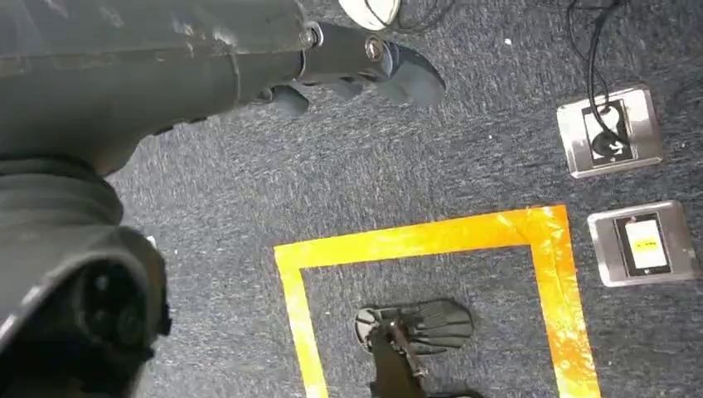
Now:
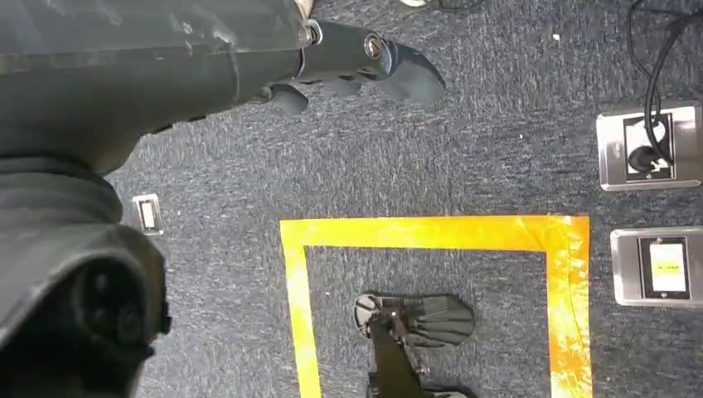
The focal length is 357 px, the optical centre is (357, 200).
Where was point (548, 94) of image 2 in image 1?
[509, 94]
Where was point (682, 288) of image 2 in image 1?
[663, 262]
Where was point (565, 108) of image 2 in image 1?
[527, 105]
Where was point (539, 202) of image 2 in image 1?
[516, 197]
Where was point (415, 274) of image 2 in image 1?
[410, 283]
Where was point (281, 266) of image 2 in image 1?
[280, 292]
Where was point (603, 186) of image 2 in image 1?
[573, 174]
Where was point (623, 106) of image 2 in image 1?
[579, 97]
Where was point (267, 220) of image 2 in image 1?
[261, 248]
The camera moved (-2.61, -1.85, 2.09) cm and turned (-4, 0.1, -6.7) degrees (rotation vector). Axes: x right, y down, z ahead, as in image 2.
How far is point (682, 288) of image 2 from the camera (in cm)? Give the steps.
Same point in image 1: (663, 262)
Lens distortion: small
Without the rotation = (663, 262) rotated by (4, -0.1, 6.7) degrees = (650, 271)
Shift in x = 650 - 682 = -32 px
Pixels from centre = 650 - 357 = 293 px
Depth = (focal length * move right - pixels from centre * move ahead) / shift = (357 * (-2.61) - 293 * 2.09) / (-32) = (-931.77 - 612.37) / (-32) = -1544.14 / (-32) = 48.3 cm
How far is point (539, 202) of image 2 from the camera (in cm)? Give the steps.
Same point in image 1: (516, 197)
Lens distortion: small
Without the rotation = (516, 197) rotated by (4, -0.1, 6.7) degrees = (516, 191)
Shift in x = 516 - 539 = -23 px
Pixels from centre = 516 - 357 = 159 px
Depth = (focal length * move right - pixels from centre * move ahead) / shift = (357 * (-2.61) - 159 * 2.09) / (-23) = (-931.77 - 332.31) / (-23) = -1264.08 / (-23) = 55.0 cm
